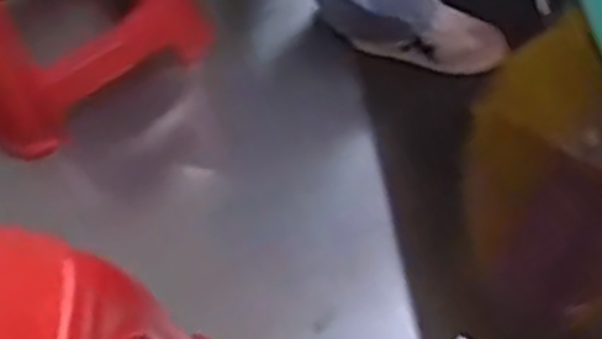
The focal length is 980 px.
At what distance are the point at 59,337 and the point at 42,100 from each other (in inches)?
23.29

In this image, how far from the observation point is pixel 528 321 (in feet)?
4.070

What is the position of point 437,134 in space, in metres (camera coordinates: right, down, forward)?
(0.216, -0.054, 1.533)

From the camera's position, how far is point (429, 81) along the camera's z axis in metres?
1.509

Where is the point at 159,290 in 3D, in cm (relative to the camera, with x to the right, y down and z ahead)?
(-19.4, 16.8, 142.1)

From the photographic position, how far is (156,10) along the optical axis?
142.3cm

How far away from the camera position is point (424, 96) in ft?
4.998

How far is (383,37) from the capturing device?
4.998 feet

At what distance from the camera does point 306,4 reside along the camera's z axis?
1.612 m

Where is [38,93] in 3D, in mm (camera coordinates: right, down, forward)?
(-366, -110, 1432)

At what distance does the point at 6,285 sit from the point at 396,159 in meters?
0.770

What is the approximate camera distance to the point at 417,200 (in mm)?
1558

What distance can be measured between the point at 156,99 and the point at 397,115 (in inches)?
15.80

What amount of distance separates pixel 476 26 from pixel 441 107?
0.150 metres

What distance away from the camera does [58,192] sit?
1658 millimetres

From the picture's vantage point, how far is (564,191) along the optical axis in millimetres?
1032
